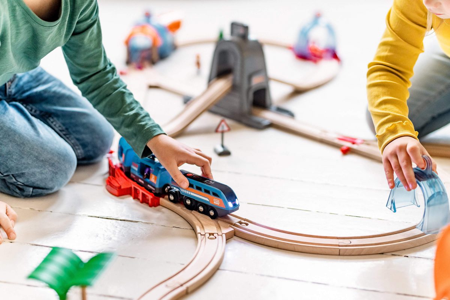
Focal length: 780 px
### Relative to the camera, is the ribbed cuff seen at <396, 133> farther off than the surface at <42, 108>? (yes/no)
no

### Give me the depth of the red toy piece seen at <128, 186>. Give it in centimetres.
149.3 cm

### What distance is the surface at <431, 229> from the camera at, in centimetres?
131.5 cm

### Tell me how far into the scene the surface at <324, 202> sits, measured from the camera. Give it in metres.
1.493 m

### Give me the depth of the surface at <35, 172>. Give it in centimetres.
145.0 cm

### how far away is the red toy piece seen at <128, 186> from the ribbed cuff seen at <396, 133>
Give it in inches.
20.4 in

